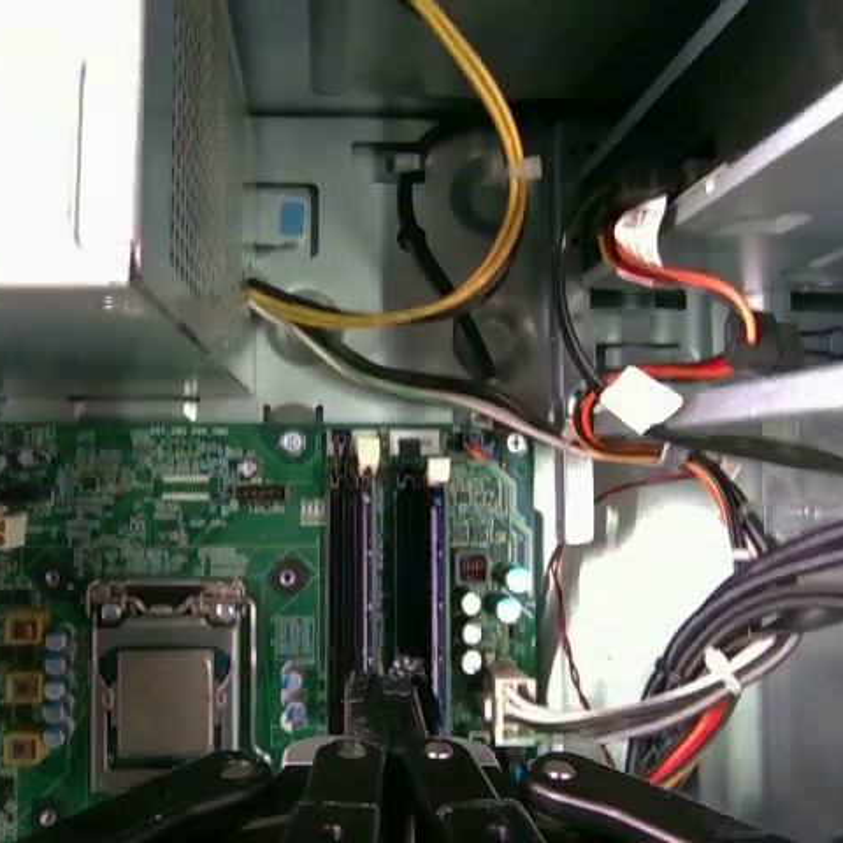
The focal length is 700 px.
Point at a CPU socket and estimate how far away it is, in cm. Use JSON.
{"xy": [171, 640], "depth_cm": 21.9}
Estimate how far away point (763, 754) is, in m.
0.24
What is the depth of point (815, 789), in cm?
24.5
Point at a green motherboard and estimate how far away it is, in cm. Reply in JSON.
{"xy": [34, 615], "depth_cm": 21.6}
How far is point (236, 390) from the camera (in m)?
0.22
